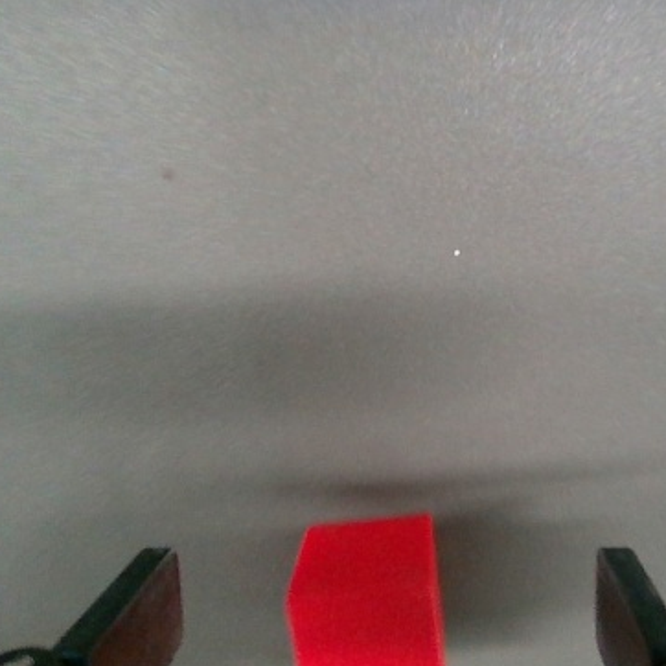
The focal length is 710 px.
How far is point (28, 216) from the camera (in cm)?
18.5
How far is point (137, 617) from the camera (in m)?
0.130
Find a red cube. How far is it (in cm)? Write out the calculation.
Position in the image: (365, 617)
Edge pixels: (289, 627), (443, 612)
Size in the image = √((443 - 289)² + (627 - 612)²) = 155 px
Actual size ≈ 3.6 cm
Depth = focal length × actual size / size in the image = 710 × 3.6 / 155 = 16.5 cm
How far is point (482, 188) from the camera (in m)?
0.186
